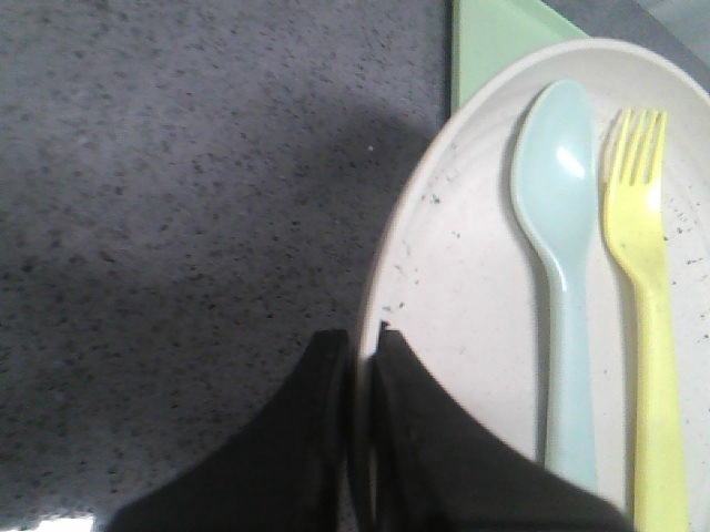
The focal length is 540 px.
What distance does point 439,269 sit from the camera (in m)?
0.14

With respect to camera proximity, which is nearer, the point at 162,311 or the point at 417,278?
the point at 417,278

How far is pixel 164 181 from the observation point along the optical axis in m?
0.21

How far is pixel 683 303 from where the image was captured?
19.8 cm

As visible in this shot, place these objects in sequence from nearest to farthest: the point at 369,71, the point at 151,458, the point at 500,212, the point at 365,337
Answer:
the point at 365,337, the point at 500,212, the point at 151,458, the point at 369,71

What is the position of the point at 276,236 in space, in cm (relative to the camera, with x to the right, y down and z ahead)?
(-3.4, -0.2, 23.5)

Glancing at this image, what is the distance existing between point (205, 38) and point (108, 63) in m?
0.04

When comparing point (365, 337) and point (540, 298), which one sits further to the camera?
point (540, 298)

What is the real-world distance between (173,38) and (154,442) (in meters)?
0.16

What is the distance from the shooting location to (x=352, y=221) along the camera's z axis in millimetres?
262

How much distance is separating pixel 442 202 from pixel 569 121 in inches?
2.18

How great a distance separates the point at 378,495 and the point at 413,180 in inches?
2.50

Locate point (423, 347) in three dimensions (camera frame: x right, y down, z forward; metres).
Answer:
(0.017, 0.027, 0.140)

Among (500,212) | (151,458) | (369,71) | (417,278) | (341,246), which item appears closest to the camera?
(417,278)

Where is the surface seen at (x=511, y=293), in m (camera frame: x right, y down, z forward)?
(0.046, 0.015, 0.162)

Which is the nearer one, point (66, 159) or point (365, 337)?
point (365, 337)

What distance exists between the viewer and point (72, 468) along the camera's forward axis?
0.17 m

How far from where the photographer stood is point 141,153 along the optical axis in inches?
8.12

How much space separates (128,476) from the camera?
0.18 metres

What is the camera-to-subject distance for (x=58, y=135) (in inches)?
7.48

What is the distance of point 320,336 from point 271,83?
0.17 m

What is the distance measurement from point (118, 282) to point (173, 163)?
5.1 centimetres

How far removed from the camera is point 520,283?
0.541ft
